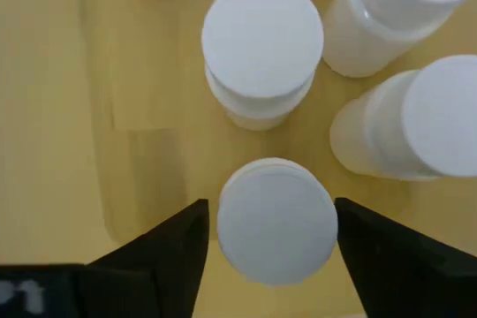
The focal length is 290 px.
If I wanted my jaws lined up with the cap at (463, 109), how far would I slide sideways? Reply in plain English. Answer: The lateral shift required before the jaws line up with the cap at (463, 109) is 51 mm to the right.
